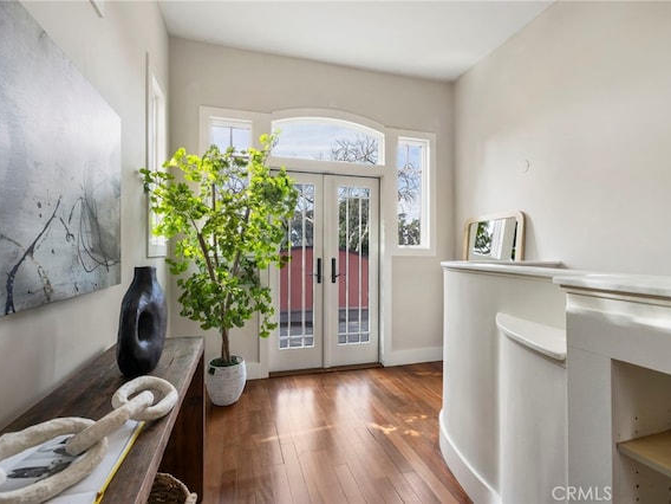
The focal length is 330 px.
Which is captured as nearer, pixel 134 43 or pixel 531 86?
pixel 134 43

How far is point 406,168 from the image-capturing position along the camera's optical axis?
3917 millimetres

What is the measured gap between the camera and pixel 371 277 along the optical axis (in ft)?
12.2

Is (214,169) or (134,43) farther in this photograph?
(214,169)

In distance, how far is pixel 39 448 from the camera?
64cm

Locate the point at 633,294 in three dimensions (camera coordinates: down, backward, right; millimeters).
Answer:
(110, -894, 786)

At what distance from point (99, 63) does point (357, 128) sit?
2.67 metres

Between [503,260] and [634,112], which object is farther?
[503,260]

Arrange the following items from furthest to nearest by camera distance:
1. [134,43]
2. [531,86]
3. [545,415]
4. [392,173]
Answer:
[392,173]
[531,86]
[134,43]
[545,415]

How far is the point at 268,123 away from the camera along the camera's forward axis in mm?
3276

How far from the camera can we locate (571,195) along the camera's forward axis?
2.69 meters

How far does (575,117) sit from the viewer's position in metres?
2.65

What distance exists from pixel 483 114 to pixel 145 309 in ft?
12.2

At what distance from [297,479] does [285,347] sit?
5.52 feet

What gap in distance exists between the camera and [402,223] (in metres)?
3.86

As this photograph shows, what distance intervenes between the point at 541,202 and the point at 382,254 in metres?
1.56

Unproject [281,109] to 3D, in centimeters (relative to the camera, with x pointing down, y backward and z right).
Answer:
(-144, -333, -55)

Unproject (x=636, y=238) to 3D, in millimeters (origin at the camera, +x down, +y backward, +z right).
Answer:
(-91, -2264, 2005)

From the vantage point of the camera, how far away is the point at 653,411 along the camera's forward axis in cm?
100

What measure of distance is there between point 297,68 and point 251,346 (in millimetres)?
2838

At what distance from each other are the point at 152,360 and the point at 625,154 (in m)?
3.07

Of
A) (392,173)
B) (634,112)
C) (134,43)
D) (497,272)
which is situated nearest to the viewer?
(497,272)

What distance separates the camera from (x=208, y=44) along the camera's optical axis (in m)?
3.13
